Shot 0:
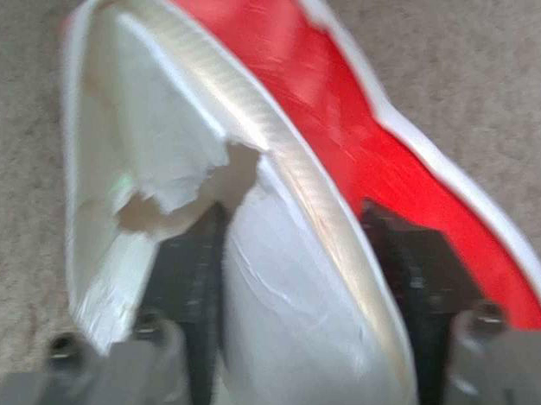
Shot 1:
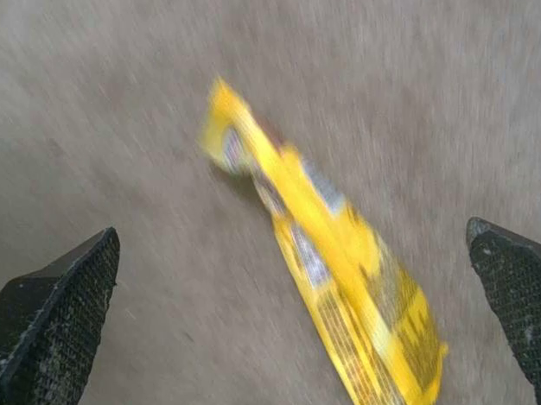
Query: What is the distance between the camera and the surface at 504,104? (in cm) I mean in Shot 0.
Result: 16.4 cm.
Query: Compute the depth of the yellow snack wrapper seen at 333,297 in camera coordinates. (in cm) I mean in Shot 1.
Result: Close to 25.7 cm.
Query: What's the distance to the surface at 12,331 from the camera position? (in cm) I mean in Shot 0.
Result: Roughly 13.7 cm from the viewpoint.
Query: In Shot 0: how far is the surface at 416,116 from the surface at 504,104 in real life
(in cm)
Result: Close to 3.5 cm.
